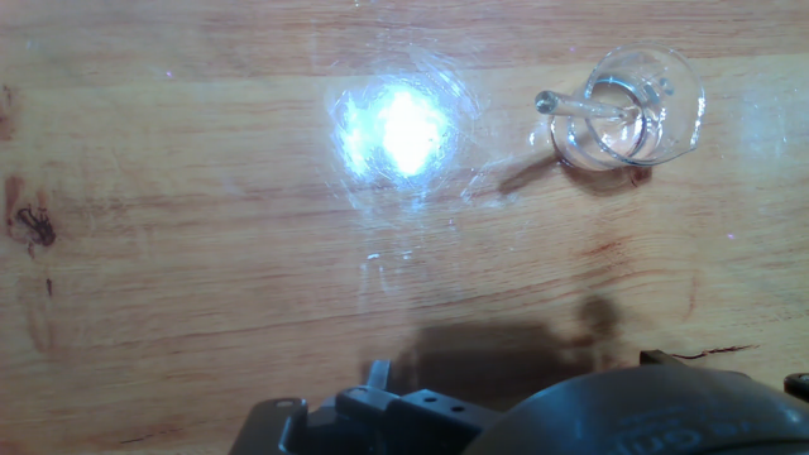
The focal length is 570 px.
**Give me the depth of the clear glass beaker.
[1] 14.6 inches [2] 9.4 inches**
1

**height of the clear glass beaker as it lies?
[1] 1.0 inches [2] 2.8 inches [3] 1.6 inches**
2

